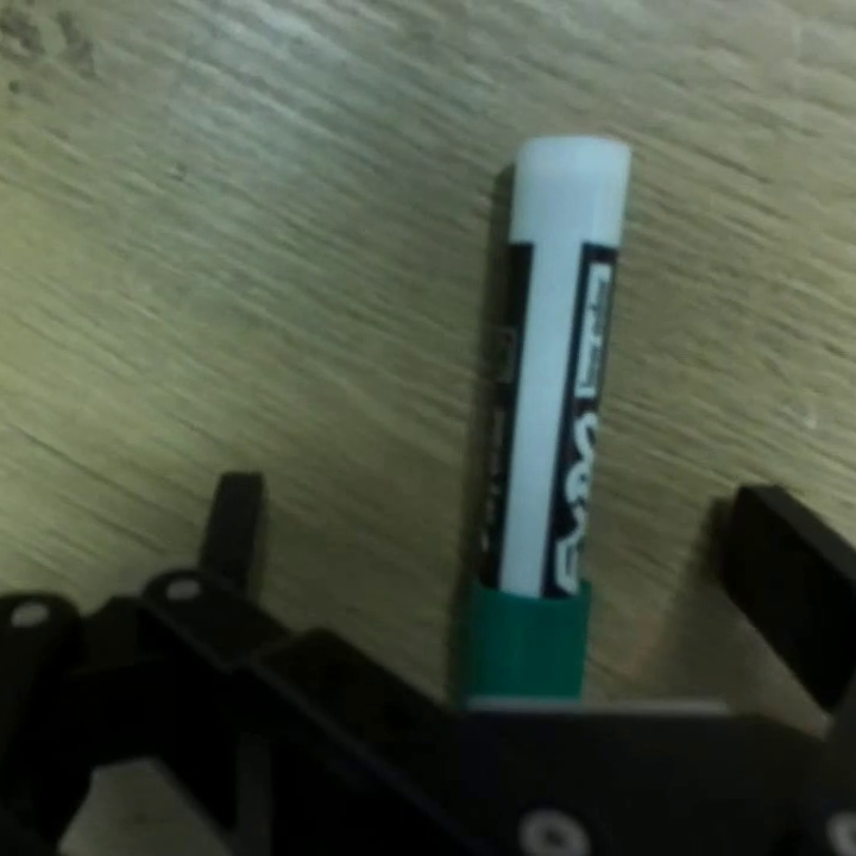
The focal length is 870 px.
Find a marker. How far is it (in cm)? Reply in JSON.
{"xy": [532, 596], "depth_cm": 15.2}
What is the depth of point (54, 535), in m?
0.173
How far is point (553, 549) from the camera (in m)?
0.151
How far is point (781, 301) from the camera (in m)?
0.165
